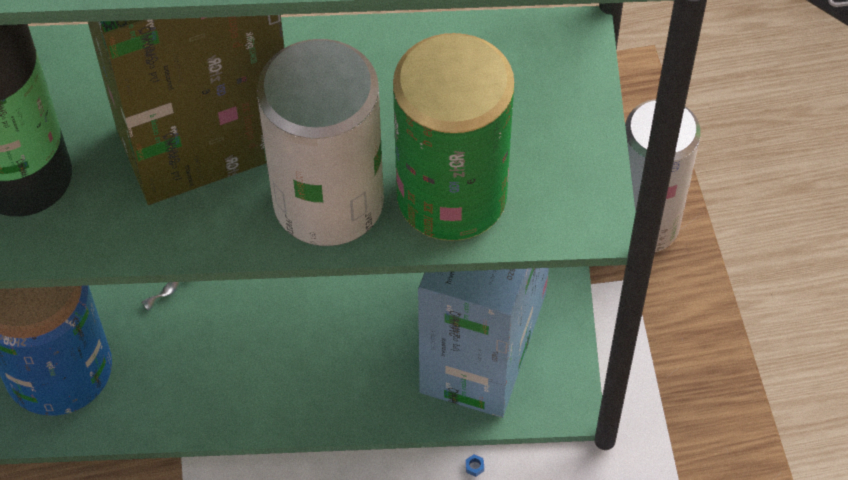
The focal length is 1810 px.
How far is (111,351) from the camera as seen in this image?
4.317ft

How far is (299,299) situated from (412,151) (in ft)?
1.179

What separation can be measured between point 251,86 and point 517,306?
0.833 ft

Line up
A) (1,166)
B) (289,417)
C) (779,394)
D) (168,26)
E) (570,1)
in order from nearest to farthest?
1. (570,1)
2. (168,26)
3. (1,166)
4. (289,417)
5. (779,394)

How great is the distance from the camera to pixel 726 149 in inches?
93.36

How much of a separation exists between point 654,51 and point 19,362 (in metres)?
0.571

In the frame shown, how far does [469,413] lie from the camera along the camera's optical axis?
128.9 centimetres

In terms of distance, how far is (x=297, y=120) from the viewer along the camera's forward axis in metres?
0.968

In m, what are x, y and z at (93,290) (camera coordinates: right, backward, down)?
(-0.245, -1.342, 0.037)

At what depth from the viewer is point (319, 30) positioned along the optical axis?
1151 millimetres

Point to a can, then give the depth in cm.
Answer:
(452, 135), 97.1 cm

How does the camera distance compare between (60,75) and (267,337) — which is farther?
(267,337)

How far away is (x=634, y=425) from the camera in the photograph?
1294mm

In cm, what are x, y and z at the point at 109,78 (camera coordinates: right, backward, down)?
(-17.6, -101.4, -9.0)

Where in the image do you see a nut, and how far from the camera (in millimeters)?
[472, 460], 1276 millimeters

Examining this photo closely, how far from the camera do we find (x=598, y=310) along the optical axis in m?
1.341

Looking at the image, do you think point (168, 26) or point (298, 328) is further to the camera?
point (298, 328)

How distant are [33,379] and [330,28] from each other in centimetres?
32.0

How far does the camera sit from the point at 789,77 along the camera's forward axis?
2.430 meters
